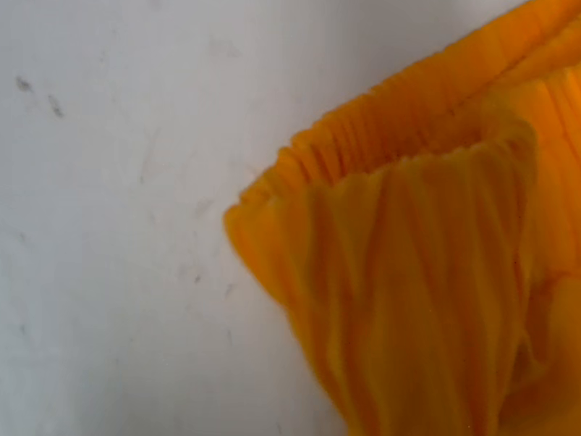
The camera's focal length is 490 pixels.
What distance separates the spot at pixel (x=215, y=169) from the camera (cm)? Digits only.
11.7
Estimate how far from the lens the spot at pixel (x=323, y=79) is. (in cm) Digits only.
12.1
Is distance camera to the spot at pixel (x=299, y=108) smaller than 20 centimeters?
yes
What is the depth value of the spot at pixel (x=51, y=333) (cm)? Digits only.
11.2
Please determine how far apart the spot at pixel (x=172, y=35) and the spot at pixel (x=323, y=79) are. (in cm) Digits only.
3.5
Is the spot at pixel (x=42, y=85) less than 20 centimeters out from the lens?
yes
